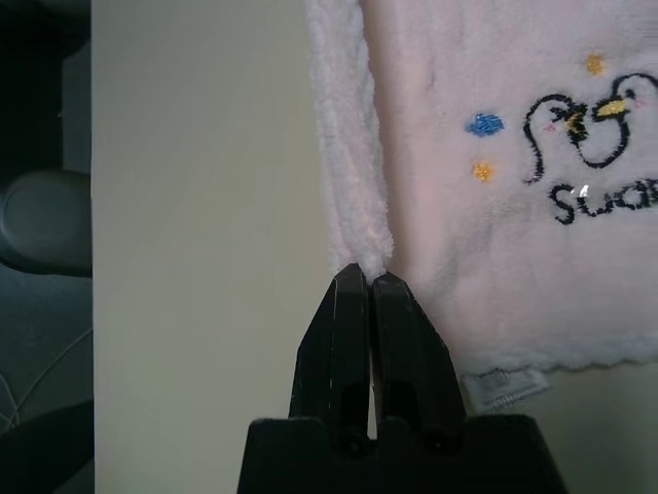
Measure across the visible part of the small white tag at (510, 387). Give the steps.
True size ≈ 2.5 cm
Edge pixels: (469, 395), (547, 381)
Size in the image = √((547 − 469)² + (395 − 381)²) = 79 px
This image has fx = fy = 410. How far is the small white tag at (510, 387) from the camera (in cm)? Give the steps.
Depth = focal length × true size ÷ size in the image = 410 × 2.5 ÷ 79 = 13.0 cm
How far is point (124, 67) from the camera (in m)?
0.172
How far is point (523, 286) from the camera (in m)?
0.133
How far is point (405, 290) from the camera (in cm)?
10.5
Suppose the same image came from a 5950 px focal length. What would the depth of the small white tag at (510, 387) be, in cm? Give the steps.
Depth = focal length × true size ÷ size in the image = 5950 × 2.5 ÷ 79 = 188.3 cm
